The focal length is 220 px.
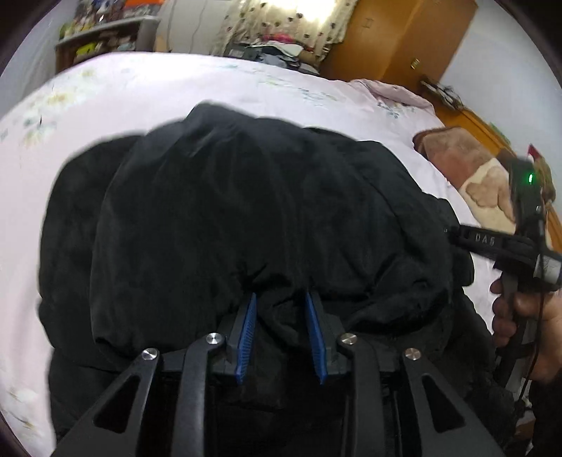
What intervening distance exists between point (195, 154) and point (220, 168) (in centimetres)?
1.8

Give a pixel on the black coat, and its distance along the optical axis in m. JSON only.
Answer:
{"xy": [246, 211], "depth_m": 0.115}

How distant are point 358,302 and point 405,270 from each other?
0.121ft

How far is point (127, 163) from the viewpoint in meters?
0.105

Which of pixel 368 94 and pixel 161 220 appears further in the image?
pixel 368 94

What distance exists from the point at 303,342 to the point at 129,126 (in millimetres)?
325

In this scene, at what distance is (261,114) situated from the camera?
0.364 meters

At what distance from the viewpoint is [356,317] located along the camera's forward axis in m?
0.105

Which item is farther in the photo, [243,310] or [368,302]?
[368,302]

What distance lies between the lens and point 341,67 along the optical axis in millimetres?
1230

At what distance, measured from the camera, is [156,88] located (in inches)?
12.17

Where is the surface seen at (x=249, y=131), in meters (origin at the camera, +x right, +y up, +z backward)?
(-0.019, 0.077, -0.136)

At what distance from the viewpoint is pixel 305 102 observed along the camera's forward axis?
493 mm

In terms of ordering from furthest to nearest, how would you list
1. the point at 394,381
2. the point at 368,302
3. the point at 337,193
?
1. the point at 337,193
2. the point at 368,302
3. the point at 394,381

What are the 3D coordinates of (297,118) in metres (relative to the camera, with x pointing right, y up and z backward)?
(0.044, 0.260, -0.401)

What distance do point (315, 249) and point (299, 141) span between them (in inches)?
3.47

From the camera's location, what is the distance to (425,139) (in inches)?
24.54

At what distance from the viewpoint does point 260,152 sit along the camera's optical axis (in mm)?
128
